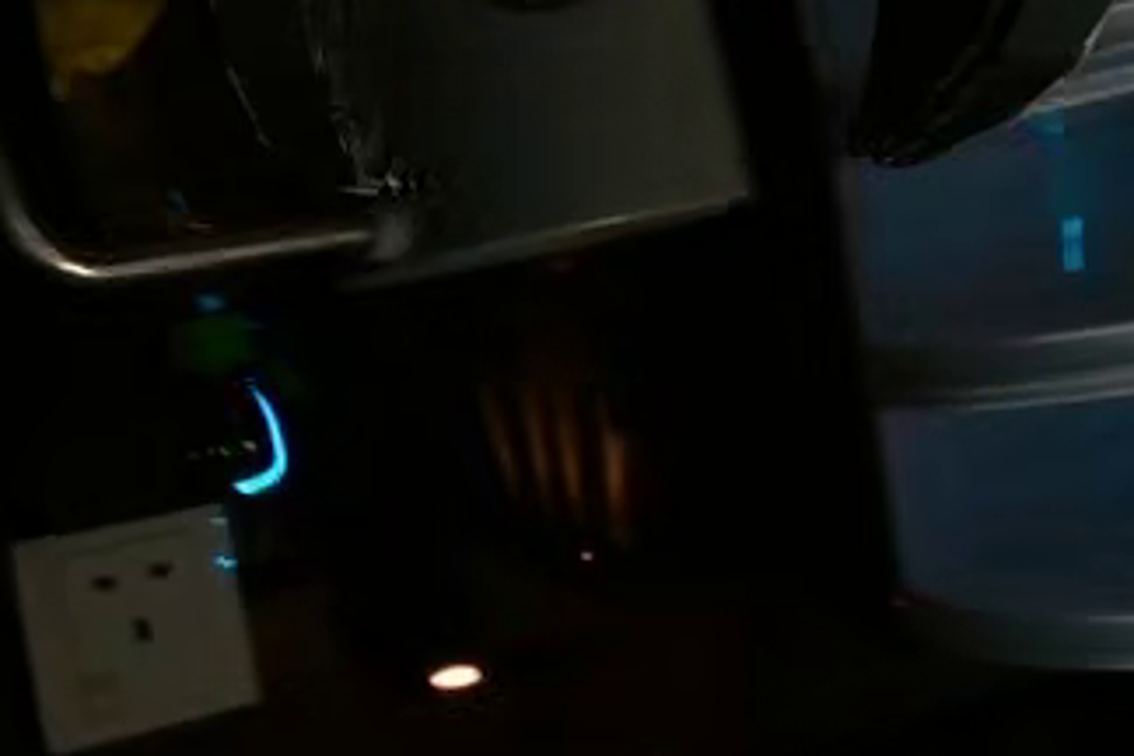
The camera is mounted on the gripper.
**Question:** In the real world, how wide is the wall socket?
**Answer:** 0.080 meters

